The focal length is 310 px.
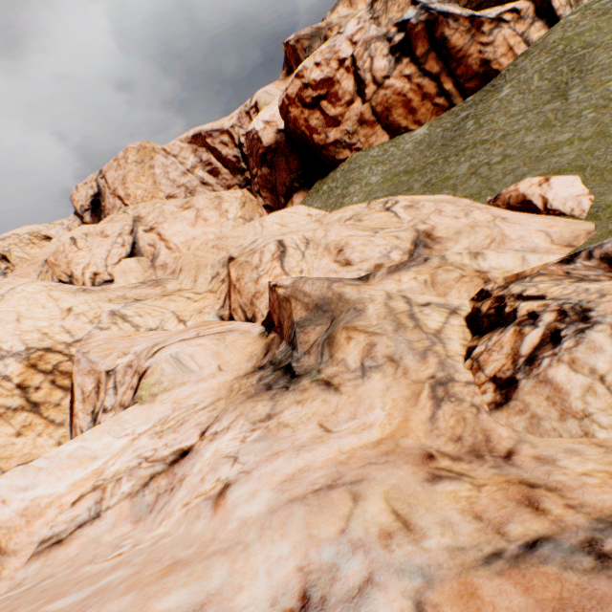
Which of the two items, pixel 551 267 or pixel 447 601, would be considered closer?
pixel 447 601

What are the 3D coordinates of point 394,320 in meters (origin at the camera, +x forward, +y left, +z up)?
(7.17, -2.07, -0.35)

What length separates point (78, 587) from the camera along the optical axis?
3545 millimetres

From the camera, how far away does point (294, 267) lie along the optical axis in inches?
512

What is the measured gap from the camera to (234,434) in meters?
6.25

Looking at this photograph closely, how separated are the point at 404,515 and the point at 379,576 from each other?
729 millimetres

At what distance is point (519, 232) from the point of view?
424 inches

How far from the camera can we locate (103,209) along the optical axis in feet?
229

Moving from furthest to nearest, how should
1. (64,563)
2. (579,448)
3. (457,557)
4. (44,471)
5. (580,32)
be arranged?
(580,32) > (44,471) > (64,563) > (579,448) > (457,557)

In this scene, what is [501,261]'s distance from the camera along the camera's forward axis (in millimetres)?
8570

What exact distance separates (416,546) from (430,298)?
23.6 ft

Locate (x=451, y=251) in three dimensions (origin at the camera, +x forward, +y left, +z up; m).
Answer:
(11.46, -5.46, 2.06)

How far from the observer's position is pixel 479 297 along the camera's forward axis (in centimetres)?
827

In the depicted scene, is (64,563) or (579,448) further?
(64,563)

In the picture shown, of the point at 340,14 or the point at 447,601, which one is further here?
the point at 340,14

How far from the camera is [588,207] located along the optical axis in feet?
35.8

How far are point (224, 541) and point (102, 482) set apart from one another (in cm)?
441

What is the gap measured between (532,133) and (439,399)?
20.1 metres

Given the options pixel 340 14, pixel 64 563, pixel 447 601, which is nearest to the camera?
pixel 447 601

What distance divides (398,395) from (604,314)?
119 inches

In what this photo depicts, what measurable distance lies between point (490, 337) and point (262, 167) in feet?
145

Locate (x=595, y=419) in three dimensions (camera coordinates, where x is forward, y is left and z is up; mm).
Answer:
(3455, -3266, -1279)

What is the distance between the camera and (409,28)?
2817cm
